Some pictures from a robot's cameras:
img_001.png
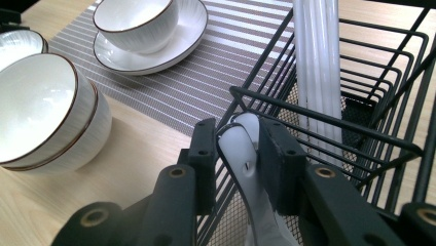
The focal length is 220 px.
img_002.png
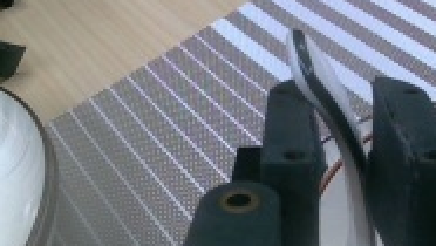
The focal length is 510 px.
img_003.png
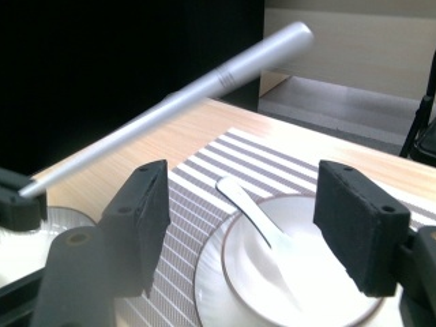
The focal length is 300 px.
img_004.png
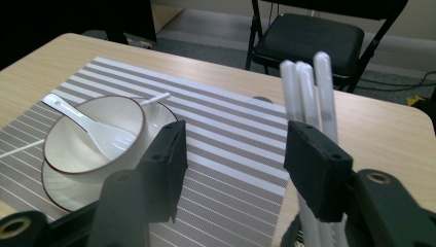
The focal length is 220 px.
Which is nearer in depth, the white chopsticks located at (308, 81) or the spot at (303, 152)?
the spot at (303, 152)
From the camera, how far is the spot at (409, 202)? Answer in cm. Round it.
6 centimetres
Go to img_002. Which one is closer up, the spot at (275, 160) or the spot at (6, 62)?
the spot at (275, 160)
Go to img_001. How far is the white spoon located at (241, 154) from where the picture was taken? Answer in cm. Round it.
9 centimetres
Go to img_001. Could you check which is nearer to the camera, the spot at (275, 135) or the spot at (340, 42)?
the spot at (275, 135)
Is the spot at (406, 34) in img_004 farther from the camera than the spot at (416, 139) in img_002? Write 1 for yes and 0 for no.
1
